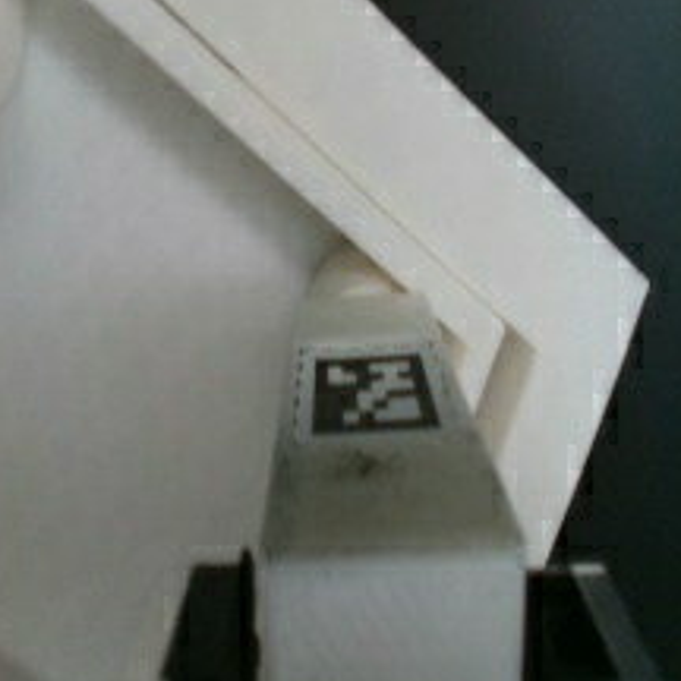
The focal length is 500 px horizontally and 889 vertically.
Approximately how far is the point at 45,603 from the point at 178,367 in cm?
6.3

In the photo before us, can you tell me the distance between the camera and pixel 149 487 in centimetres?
15.2

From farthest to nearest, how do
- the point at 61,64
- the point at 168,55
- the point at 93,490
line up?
the point at 93,490
the point at 61,64
the point at 168,55

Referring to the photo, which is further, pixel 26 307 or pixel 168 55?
pixel 26 307

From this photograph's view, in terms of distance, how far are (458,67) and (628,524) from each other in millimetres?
101

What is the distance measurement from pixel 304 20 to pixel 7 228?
3.62 inches

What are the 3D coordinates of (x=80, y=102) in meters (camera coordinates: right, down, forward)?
(-0.069, -0.036, 0.133)

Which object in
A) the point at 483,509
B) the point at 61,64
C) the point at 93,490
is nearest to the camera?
the point at 483,509

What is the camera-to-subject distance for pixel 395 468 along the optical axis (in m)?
0.066

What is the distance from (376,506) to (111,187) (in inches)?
4.22

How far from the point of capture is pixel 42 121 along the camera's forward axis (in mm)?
134

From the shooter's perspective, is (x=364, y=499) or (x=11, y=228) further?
(x=11, y=228)

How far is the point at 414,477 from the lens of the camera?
2.54 inches

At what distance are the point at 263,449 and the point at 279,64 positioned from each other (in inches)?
2.71

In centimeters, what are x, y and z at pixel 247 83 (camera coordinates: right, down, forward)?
(-2.0, -3.1, 10.9)

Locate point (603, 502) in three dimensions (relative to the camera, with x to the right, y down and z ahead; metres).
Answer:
(0.085, 0.029, 0.160)

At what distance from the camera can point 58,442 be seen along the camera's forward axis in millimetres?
149

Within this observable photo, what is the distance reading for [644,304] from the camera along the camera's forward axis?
5.86 inches

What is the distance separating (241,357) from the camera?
0.480ft

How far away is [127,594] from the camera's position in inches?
6.23

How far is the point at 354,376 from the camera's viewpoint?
0.084m
